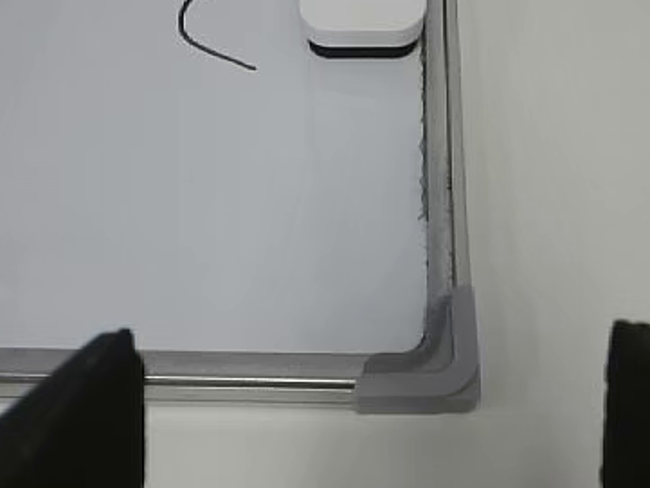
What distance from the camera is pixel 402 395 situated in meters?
0.326

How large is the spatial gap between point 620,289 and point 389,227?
0.324 ft

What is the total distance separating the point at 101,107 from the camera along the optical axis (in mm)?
423

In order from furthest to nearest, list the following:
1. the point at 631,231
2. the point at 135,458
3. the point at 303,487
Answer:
the point at 631,231, the point at 303,487, the point at 135,458

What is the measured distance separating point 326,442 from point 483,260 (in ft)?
0.329

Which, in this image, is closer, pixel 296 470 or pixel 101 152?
pixel 296 470

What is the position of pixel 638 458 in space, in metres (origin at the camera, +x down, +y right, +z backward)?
(0.026, 0.038, -0.106)

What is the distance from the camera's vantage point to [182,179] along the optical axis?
1.303ft

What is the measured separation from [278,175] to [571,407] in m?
0.159

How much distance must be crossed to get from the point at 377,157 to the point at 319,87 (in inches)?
2.00

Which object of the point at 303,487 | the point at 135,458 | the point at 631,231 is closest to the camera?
the point at 135,458

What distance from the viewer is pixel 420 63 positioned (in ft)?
1.395

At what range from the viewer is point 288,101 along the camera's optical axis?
0.417m

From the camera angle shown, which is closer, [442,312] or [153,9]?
[442,312]

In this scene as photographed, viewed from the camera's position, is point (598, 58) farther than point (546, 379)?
Yes

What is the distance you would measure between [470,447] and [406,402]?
0.029 meters

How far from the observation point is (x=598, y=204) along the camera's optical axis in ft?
1.248

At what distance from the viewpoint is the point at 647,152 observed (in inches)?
15.48

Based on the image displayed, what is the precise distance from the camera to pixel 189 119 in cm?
41.5

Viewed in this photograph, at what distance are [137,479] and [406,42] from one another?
33.2 cm

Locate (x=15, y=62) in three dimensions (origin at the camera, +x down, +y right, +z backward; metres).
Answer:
(-0.090, -0.151, -0.442)

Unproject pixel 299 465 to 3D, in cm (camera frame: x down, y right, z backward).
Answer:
(8.1, -0.9, -33.0)

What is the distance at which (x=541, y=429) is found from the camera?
0.330 meters
